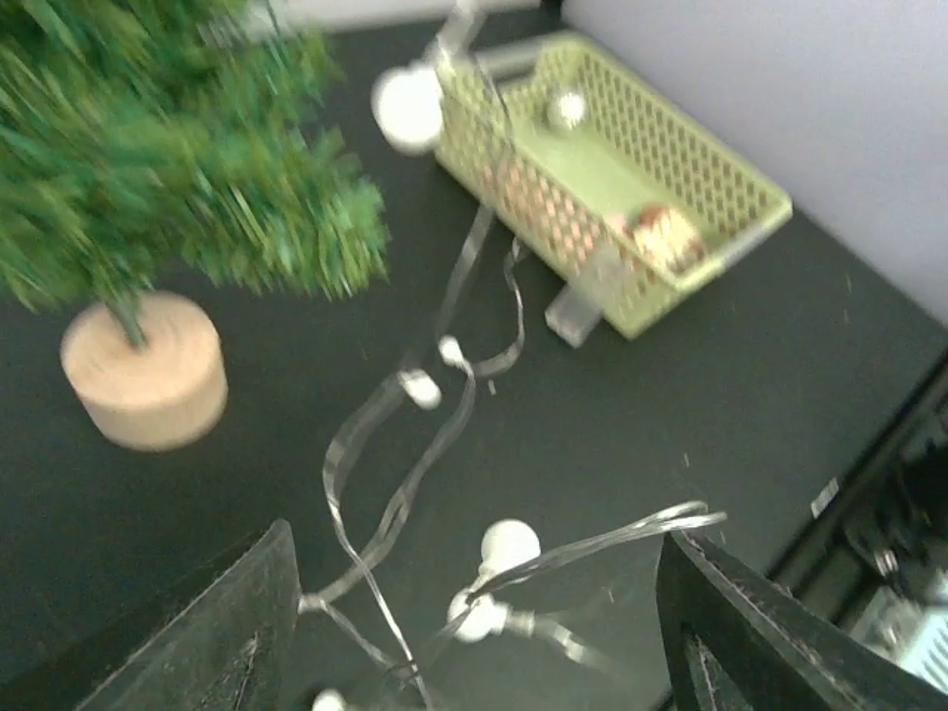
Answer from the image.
> With y measured upward from the image's bottom edge, is the y of the white bulb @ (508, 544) less than the y of the tree?
yes
> In a left-right mirrored copy of the photo, which side of the tree is the white bulb on, left or right?
left
> After a horizontal mirror of the image, is the white bulb found to the left or right of the tree?
left
> To make 'the white bulb is ___ the camera than the tree' false, which would you put in the blank, farther from or closer to?
closer to
> Would a camera move just long enough to touch the tree be too short to touch the white bulb?
yes
